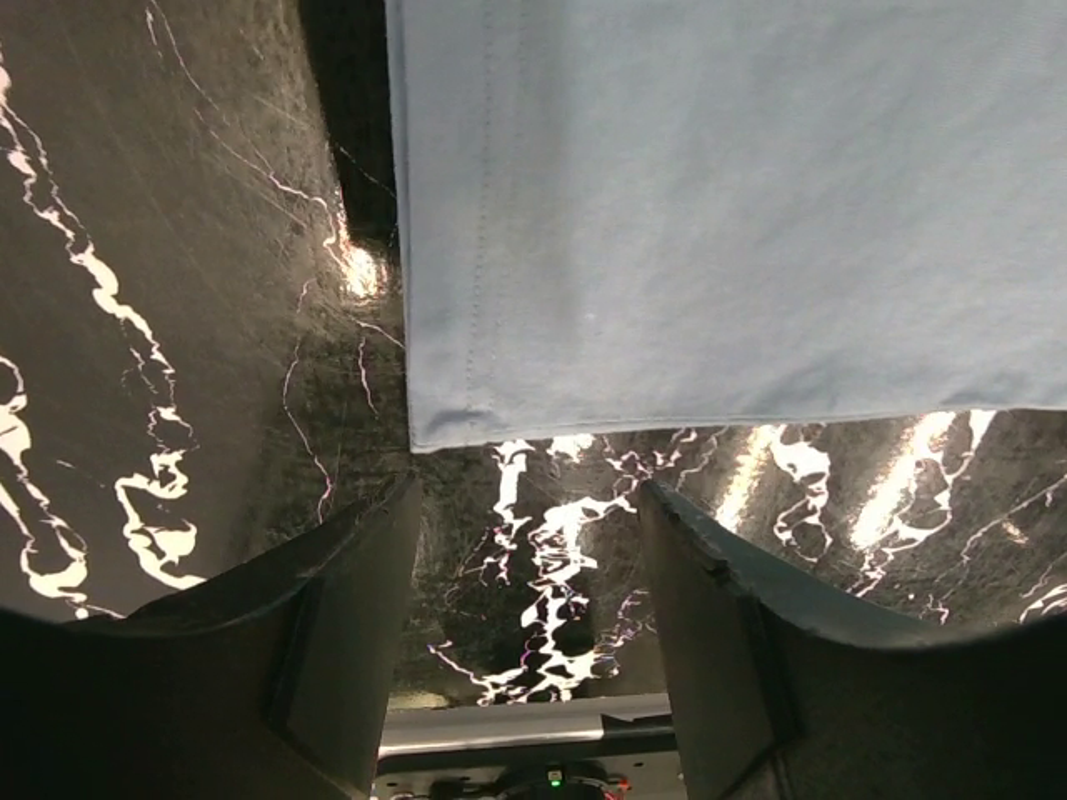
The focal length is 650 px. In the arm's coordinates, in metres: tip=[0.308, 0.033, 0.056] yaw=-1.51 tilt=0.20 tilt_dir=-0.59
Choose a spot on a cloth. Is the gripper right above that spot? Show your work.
Cloth: pixel (687, 212)
Spot straight below the gripper: (510, 373)
Error right in the picture ≈ 0.044 m
Error up in the picture ≈ 0.045 m
Picture right, in the arm's axes = (cos(yaw), sin(yaw)) = (cos(-1.51), sin(-1.51)) = (0.061, -0.998)
Picture up, in the arm's axes = (-sin(yaw), cos(yaw)) = (0.998, 0.061)
Move = error right * picture right + error up * picture up = 0.044 * (0.061, -0.998) + 0.045 * (0.998, 0.061) = (0.048, -0.041) m
Goal = tip + move = (0.308, 0.033) + (0.048, -0.041) = (0.356, -0.008) m
Distance to move = sqrt(0.048^2 + (-0.041)^2) = 0.063 m
Lined up (within 0.02 m)? 0.063 >= 0.02, so no
